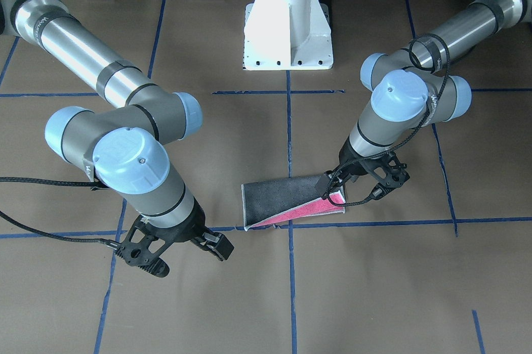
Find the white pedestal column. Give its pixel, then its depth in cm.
(279, 34), 100.5 cm
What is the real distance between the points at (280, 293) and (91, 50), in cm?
58.3
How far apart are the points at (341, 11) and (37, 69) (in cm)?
91.3
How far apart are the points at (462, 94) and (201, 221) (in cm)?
48.4
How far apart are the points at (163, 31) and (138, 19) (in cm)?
9.1
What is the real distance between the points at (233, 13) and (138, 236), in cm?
75.0
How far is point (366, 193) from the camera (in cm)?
88.0
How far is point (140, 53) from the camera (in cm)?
102.6
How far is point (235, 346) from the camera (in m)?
0.726
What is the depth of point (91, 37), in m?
0.605
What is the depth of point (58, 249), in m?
0.789
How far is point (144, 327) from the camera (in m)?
0.731
